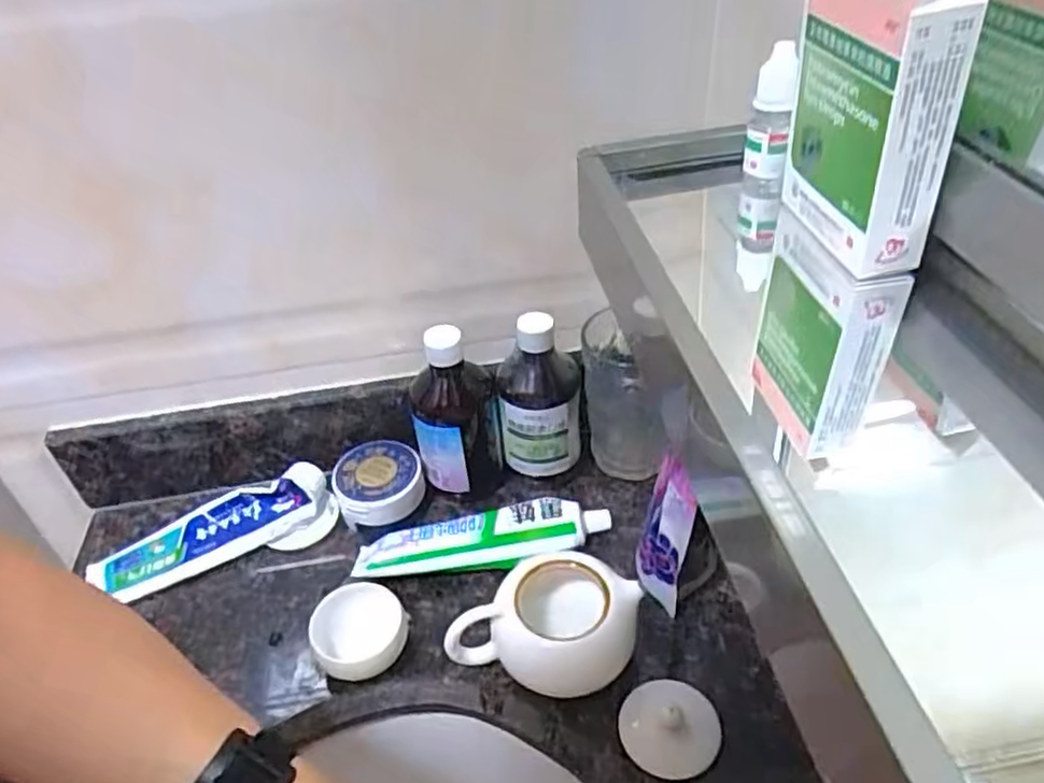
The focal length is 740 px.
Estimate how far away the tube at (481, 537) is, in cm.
53.8
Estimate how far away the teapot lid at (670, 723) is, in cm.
43.7
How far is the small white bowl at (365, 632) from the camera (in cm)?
48.4
